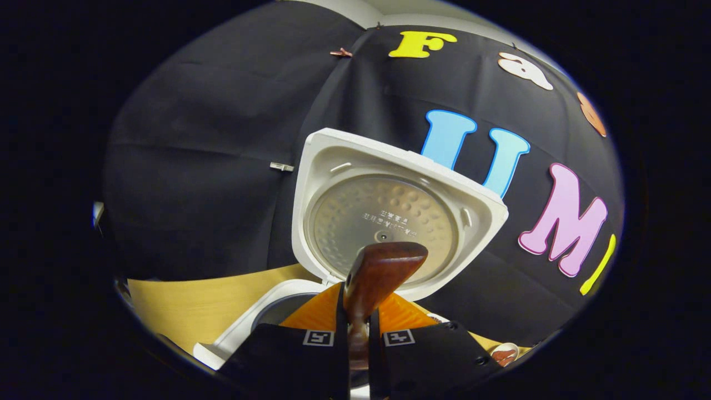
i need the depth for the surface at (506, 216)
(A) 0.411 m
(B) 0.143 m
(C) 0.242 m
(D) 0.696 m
B
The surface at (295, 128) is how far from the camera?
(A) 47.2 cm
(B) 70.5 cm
B
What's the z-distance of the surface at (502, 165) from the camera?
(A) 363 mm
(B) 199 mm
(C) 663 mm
A
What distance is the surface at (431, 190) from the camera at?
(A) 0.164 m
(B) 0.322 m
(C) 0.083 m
A
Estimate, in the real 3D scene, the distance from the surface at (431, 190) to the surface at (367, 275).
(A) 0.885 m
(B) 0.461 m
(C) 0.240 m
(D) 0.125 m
D
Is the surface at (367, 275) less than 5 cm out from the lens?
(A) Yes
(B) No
B
